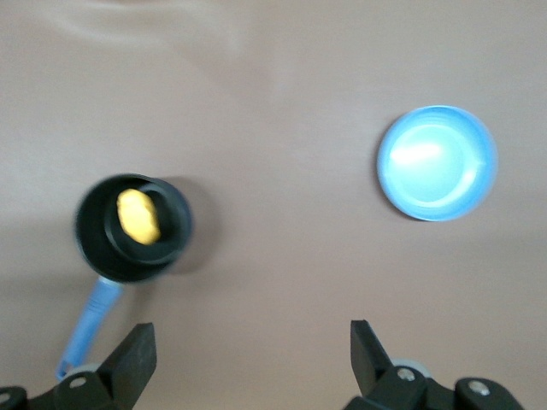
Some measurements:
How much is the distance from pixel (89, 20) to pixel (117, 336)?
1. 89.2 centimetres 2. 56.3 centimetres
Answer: 2
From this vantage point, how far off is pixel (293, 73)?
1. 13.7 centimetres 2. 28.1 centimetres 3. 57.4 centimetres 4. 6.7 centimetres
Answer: 3
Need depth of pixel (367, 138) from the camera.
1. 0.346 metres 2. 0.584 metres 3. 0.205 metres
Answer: 2
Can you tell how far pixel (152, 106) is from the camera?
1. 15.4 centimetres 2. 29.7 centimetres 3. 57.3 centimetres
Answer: 3
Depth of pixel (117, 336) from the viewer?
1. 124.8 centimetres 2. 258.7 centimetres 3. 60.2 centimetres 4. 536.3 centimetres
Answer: 3
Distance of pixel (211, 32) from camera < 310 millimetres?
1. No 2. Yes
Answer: 1
